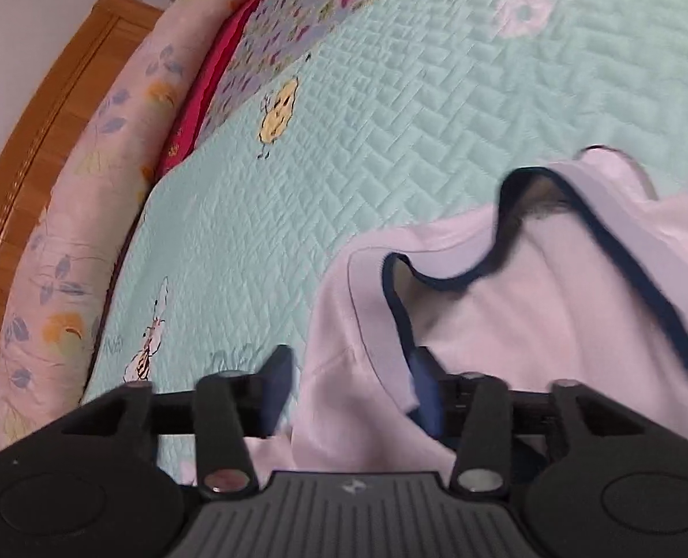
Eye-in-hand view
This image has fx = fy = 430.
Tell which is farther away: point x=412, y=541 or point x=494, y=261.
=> point x=494, y=261
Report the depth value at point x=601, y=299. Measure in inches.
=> 5.3 in
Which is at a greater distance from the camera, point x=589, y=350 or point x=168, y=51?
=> point x=168, y=51
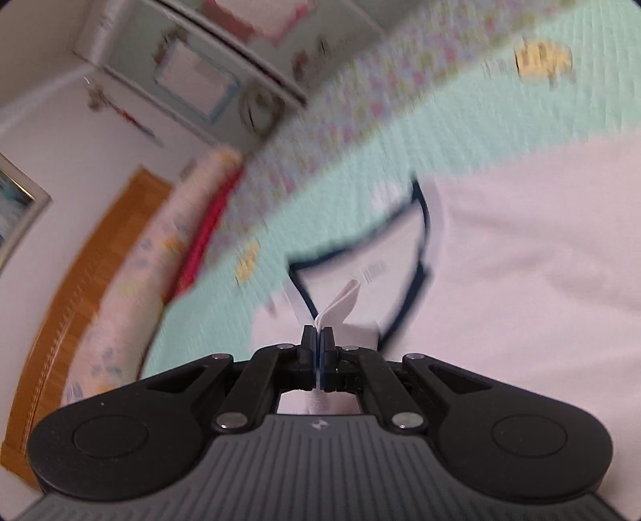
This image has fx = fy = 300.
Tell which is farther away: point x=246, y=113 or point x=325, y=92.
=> point x=246, y=113
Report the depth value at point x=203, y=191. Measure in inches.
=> 47.2 in
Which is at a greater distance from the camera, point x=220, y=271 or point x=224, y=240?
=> point x=224, y=240
